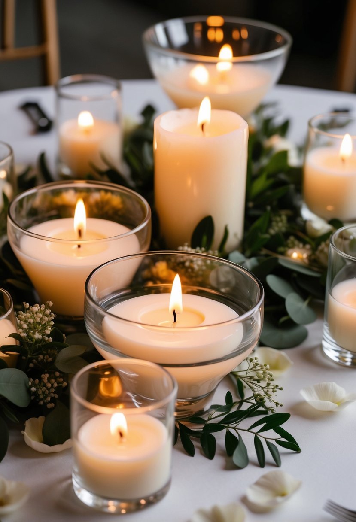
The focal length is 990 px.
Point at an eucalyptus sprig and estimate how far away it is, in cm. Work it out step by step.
Location: (239, 418)
Edge pixels: (184, 450), (278, 402)
Size in the image = √((278 - 184)² + (450 - 402)²) = 106 px
Real size ≈ 6.9 cm
Distance from the camera = focal length × real size / size in the image = 990 × 6.9 / 106 = 64.4 cm
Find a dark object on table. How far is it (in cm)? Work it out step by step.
Location: (37, 116)
Edge pixels: (25, 101), (48, 130)
Size in the image = √((48 - 25)² + (130 - 101)²) = 37 px
Real size ≈ 4.1 cm
Distance from the camera = focal length × real size / size in the image = 990 × 4.1 / 37 = 109.7 cm
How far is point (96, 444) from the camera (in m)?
0.578
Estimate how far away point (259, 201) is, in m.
0.880
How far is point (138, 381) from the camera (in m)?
0.612
